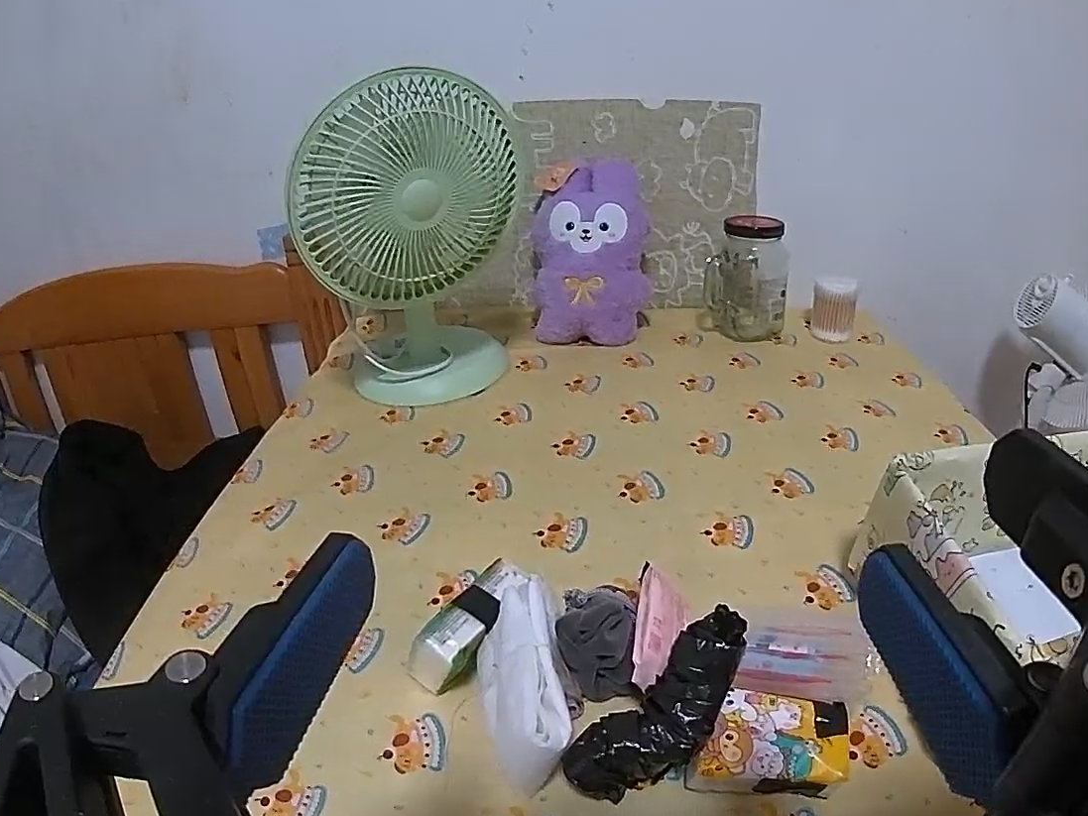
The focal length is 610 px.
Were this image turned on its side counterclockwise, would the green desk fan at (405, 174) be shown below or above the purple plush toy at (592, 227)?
below
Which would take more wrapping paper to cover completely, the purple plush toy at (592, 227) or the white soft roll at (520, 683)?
the purple plush toy
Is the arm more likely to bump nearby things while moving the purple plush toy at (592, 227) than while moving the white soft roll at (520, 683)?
yes
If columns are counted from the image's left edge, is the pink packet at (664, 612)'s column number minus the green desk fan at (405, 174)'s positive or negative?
positive
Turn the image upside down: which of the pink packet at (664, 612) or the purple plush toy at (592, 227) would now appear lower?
the purple plush toy
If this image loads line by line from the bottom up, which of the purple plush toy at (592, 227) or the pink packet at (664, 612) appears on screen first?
the pink packet
